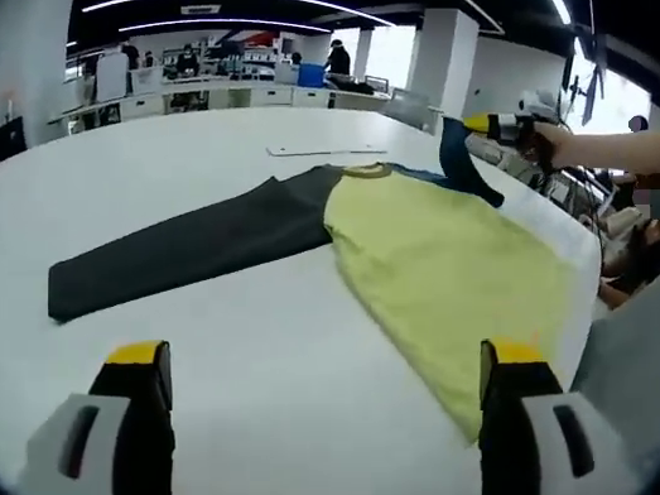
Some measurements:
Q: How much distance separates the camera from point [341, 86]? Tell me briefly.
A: Around 251.4 cm.
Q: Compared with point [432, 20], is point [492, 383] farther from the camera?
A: no
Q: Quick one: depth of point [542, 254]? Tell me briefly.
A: Maybe 33.5 cm.
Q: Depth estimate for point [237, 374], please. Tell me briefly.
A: Close to 15.4 cm.
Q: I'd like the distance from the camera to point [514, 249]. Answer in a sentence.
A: I'd estimate 33.2 cm.
